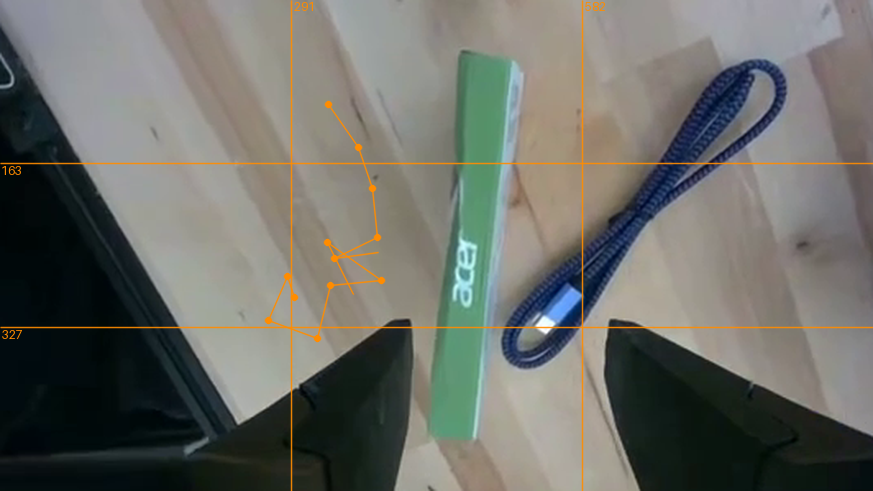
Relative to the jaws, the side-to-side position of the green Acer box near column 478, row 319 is 0.7 cm to the left.
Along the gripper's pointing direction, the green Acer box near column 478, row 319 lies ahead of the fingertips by 4.4 cm.
